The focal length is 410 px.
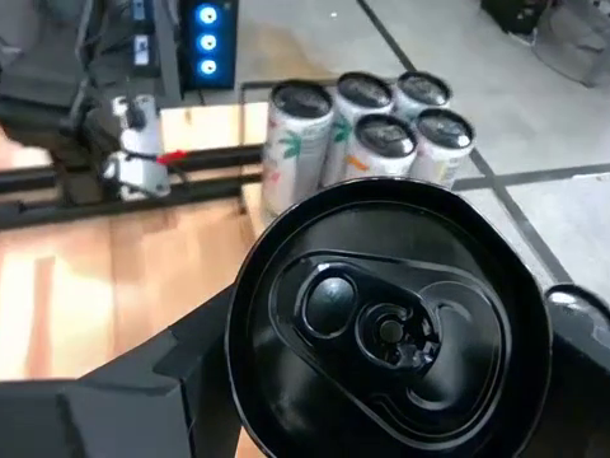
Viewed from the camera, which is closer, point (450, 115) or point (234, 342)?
point (234, 342)

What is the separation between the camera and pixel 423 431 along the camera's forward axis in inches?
2.66

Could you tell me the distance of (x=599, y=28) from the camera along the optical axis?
2.83 meters

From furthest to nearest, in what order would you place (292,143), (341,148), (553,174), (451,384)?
(553,174) → (341,148) → (292,143) → (451,384)

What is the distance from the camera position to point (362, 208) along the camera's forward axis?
7.8 cm

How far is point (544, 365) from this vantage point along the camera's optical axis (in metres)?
0.06

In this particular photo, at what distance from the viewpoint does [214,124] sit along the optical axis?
2.049 ft

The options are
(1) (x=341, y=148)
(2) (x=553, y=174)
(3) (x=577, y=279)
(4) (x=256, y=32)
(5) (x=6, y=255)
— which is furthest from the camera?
(4) (x=256, y=32)

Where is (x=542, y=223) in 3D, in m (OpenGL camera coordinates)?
(1.069, 0.026, -1.778)

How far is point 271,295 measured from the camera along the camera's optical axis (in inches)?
2.89

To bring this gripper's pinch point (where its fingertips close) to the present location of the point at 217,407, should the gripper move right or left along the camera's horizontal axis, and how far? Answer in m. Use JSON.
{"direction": "left", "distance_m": 0.028}

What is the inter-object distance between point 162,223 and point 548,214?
6.052 feet

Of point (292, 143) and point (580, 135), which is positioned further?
point (580, 135)

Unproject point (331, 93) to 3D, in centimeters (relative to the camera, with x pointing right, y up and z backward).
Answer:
(2.4, 12.2, -36.9)

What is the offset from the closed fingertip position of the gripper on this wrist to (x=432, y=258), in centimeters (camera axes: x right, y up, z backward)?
(0.4, 1.2, 3.4)

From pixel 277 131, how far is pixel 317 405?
1.006ft

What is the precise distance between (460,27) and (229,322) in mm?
3452

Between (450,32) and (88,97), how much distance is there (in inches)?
121.04

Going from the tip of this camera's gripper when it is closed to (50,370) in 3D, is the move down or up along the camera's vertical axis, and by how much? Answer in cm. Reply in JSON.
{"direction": "down", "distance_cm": 11.0}

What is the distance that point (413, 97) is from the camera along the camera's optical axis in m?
0.38

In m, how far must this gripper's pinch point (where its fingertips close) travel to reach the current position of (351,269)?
0.04

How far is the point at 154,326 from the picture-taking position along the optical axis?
42.5 cm

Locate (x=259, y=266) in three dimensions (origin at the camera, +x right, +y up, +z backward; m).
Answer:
(-0.008, -0.007, -0.075)

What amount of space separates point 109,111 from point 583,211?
2089 millimetres

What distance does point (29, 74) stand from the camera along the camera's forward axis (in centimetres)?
38.0

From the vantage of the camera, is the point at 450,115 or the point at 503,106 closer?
the point at 450,115

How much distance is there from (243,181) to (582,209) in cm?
194.1
